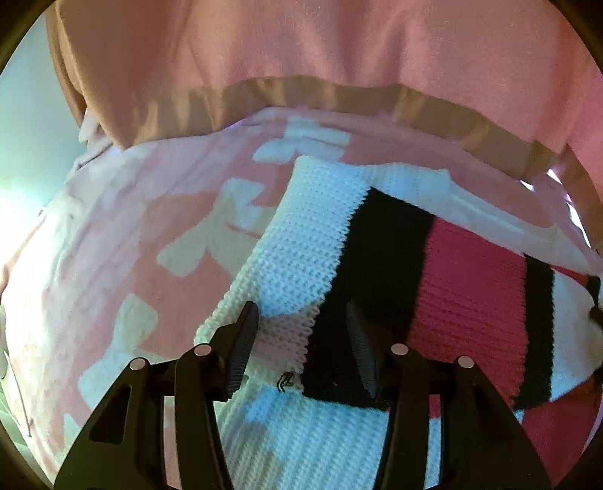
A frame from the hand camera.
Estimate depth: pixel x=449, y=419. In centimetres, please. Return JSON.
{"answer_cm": 4.8}
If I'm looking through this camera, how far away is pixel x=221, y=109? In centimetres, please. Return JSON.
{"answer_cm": 24.1}
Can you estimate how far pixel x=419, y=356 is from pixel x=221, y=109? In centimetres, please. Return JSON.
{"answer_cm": 30.6}
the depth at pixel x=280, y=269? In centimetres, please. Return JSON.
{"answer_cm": 12.8}
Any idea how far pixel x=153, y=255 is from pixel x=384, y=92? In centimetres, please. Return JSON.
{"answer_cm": 28.5}
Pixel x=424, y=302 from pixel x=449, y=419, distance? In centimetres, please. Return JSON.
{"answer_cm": 8.0}
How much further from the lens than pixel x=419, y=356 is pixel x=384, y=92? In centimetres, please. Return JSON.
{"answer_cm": 13.7}
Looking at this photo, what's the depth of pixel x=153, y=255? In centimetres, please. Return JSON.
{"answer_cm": 16.9}
